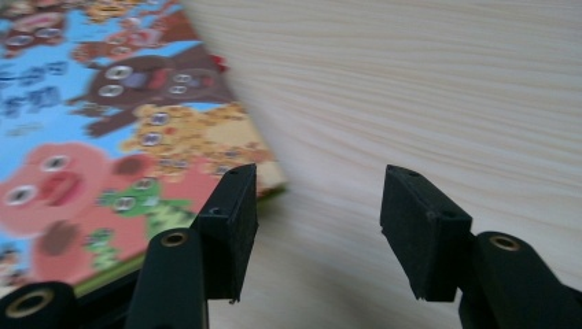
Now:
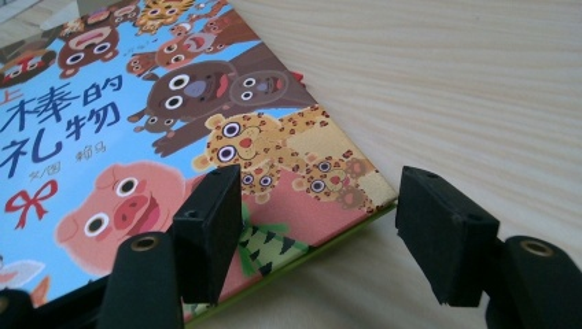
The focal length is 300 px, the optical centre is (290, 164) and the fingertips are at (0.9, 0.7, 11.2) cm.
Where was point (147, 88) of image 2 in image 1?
[89, 75]
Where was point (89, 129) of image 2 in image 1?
[26, 109]
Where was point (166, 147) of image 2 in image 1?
[97, 130]
